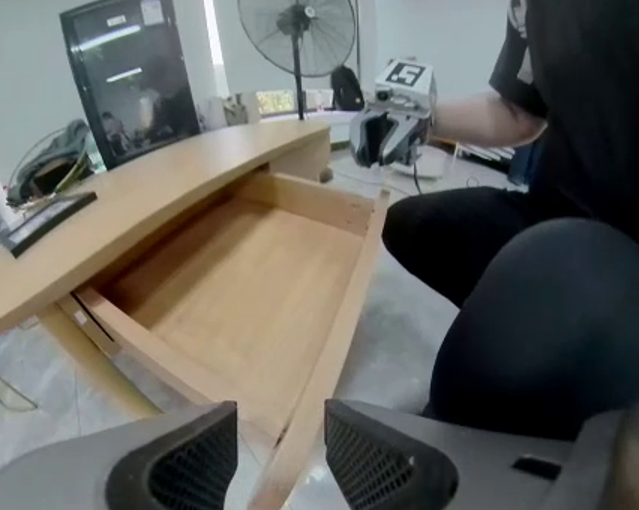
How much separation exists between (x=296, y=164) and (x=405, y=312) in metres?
0.544

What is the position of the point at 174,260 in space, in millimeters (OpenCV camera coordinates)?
(-207, 2, 286)

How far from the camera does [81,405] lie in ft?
1.108

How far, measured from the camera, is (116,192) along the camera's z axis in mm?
260

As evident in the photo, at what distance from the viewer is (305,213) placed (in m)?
0.410

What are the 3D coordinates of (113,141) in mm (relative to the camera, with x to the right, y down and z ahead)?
(-696, -440, 574)

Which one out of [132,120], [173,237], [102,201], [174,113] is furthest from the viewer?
[174,113]

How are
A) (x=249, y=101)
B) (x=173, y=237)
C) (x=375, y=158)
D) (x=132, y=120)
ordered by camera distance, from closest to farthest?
(x=173, y=237)
(x=375, y=158)
(x=132, y=120)
(x=249, y=101)

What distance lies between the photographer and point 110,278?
0.233 m

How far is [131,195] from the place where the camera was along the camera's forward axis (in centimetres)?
23.4

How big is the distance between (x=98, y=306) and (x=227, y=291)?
0.483 ft

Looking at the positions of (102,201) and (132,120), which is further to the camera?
(132,120)

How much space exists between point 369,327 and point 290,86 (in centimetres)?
226.3

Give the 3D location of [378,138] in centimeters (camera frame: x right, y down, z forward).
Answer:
(9.9, -19.0, 36.1)

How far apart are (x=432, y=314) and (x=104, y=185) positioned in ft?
3.103

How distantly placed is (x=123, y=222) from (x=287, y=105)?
2.413 m

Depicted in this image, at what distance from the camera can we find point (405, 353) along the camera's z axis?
0.591 metres

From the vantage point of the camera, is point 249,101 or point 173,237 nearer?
point 173,237

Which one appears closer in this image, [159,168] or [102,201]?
[102,201]

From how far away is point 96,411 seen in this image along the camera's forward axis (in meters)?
0.341

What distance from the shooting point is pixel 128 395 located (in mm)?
207

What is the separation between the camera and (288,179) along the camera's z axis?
386 mm

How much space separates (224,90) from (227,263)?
1.959m
